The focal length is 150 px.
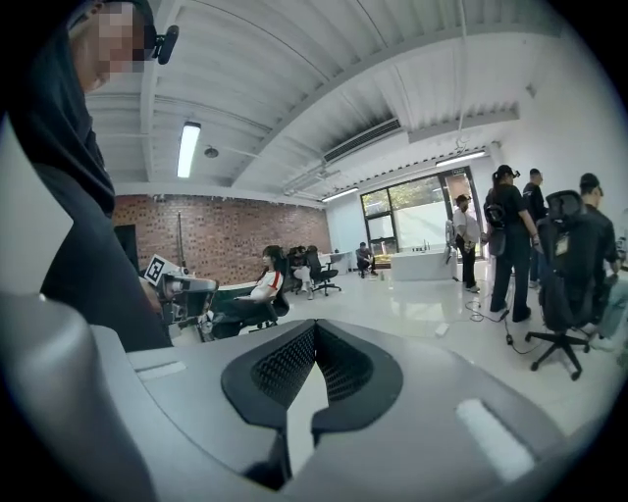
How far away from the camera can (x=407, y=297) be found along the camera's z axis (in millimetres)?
2180

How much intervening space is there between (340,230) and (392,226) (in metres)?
1.672

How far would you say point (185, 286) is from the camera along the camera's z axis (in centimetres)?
24.8

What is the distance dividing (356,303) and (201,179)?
385.9cm

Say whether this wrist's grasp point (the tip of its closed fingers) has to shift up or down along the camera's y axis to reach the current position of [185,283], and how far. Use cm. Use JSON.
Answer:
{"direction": "down", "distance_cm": 3.1}

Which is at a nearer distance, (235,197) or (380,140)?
(380,140)

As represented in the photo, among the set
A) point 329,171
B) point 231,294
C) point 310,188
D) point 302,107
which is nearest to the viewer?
point 302,107

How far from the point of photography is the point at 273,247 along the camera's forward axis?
5.788 ft

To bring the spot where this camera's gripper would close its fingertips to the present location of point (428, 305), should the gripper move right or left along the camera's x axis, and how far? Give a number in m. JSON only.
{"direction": "right", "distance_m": 1.604}

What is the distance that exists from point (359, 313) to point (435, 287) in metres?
1.555

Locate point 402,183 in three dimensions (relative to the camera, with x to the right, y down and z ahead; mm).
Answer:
(2597, -1839, 3960)

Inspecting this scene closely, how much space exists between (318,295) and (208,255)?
2.409 m

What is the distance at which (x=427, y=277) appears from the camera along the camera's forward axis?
8.833 ft

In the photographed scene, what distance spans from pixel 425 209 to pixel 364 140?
115.65 inches

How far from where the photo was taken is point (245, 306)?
1311mm

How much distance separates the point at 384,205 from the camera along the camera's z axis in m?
4.388

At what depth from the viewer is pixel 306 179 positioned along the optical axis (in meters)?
3.360

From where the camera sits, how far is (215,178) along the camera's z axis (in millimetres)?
2682

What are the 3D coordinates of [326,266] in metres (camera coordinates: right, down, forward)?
(0.231, 0.551, 3.711)

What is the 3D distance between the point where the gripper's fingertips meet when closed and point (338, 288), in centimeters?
345.5

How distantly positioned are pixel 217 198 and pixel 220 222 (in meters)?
0.518

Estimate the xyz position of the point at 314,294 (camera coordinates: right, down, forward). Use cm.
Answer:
(-5.9, 113.0, 322.9)

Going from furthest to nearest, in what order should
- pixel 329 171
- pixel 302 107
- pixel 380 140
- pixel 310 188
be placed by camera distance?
pixel 310 188, pixel 329 171, pixel 380 140, pixel 302 107

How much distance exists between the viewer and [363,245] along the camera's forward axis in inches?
161.53

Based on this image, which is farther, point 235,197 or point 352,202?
point 352,202

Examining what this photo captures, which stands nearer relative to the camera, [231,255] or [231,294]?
[231,294]

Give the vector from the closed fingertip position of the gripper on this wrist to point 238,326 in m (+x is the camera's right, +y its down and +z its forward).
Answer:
(-0.771, 0.771, 1.160)
